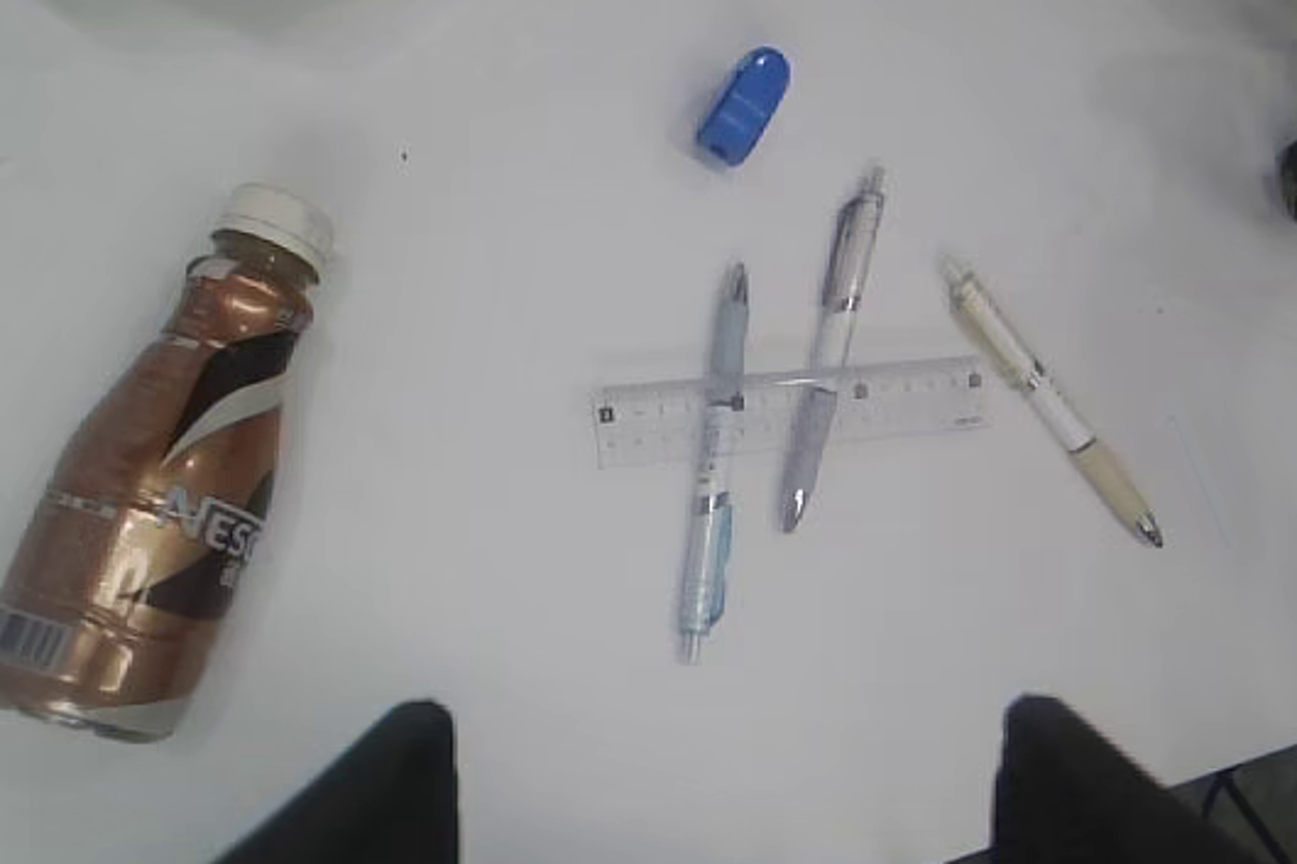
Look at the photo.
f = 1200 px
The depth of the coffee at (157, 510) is 32.9cm.
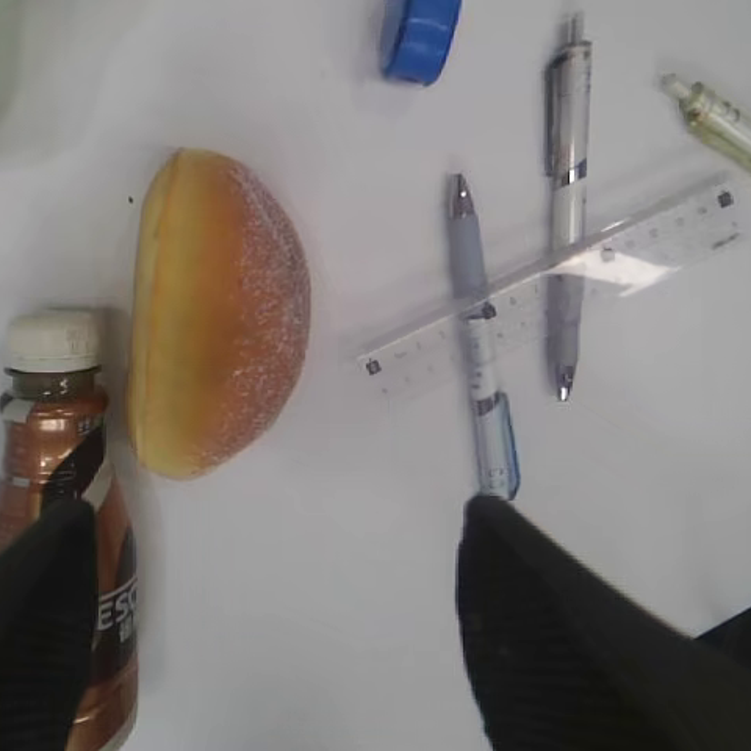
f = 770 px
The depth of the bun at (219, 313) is 24.4cm.
